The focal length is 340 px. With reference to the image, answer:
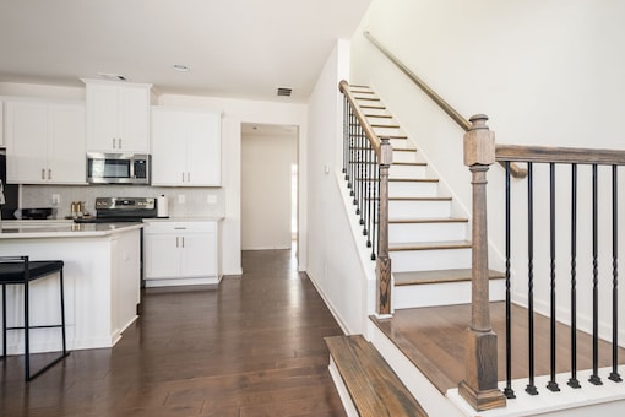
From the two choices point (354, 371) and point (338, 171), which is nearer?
point (354, 371)

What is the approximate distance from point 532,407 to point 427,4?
3763mm

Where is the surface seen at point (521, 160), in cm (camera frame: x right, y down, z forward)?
(76, -18, 117)

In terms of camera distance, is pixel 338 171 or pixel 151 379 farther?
pixel 338 171

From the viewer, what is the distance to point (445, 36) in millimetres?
3115

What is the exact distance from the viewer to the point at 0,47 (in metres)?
3.75

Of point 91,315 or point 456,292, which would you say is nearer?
point 456,292

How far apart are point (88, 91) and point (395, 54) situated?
13.1 feet

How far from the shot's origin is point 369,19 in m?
5.37

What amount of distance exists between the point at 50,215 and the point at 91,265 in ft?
9.25

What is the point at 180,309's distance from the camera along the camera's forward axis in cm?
378

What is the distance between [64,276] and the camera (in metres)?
2.80

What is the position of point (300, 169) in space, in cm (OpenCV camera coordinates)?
(-17, -63, 553)

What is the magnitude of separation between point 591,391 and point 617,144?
118 centimetres

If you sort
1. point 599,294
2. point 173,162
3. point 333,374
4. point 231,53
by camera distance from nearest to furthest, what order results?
1. point 599,294
2. point 333,374
3. point 231,53
4. point 173,162

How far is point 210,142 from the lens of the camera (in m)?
5.01

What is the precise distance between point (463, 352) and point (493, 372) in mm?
479

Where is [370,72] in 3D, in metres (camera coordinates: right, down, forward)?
(0.94, -2.16, 5.30)

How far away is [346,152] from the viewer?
3.14 m

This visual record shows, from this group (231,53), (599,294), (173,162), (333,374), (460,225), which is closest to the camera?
(599,294)

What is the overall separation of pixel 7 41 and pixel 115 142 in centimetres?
144

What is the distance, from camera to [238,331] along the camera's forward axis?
3.07 meters

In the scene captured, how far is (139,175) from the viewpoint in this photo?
191 inches
